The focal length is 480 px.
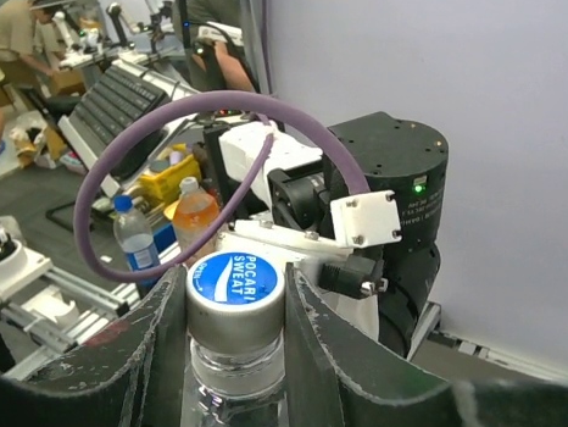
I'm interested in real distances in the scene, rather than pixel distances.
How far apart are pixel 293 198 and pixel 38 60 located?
3.46 m

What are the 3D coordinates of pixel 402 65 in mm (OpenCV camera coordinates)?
(159, -200, 654)

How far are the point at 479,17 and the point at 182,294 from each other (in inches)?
22.40

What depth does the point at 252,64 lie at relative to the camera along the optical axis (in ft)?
2.52

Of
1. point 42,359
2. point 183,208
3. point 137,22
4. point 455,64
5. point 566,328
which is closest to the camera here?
point 42,359

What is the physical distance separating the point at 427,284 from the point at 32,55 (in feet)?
11.62

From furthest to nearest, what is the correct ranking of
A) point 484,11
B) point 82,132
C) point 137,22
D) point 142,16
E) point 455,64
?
1. point 142,16
2. point 137,22
3. point 82,132
4. point 455,64
5. point 484,11

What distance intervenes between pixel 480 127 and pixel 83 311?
79.6 cm

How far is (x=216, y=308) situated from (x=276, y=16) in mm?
688

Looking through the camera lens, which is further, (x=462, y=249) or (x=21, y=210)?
(x=21, y=210)

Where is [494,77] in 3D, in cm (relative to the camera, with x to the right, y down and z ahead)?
(25.5, -16.5, 59.5)

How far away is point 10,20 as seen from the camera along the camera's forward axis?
3084 mm

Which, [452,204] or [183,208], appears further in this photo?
[183,208]

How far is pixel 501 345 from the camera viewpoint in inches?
31.19

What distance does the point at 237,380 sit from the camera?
14.0 centimetres

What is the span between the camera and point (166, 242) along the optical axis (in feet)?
3.66

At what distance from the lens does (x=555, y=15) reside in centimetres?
52.9

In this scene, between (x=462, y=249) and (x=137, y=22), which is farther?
(x=137, y=22)

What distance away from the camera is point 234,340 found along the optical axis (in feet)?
0.42

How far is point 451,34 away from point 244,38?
1.034 ft

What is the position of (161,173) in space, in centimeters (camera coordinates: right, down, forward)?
(-71.0, -22.9, 272.2)

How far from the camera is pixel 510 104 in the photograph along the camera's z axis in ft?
1.97

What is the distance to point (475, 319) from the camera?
79.9 centimetres
